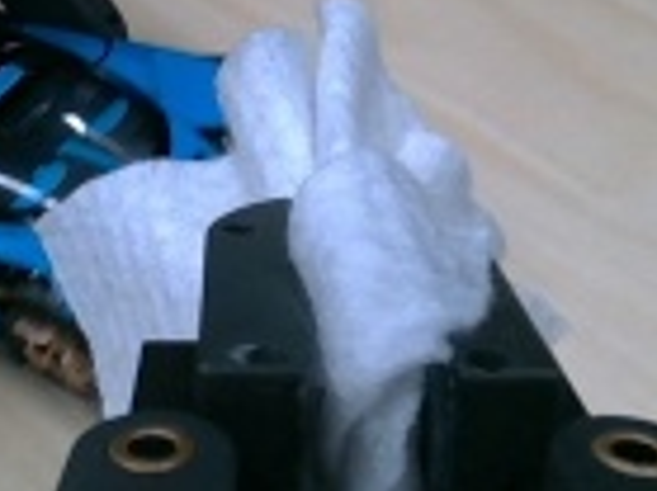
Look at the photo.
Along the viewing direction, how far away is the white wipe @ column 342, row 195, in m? I'd estimate 0.097 metres.
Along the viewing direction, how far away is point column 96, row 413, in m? I'd estimate 0.193 metres.
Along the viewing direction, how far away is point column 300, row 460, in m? I'd estimate 0.076 metres.
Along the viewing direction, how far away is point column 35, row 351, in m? I'd estimate 0.188 metres.
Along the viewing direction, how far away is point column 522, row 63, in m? I'd estimate 0.259 metres.
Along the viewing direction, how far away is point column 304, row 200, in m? I'd estimate 0.098 metres.
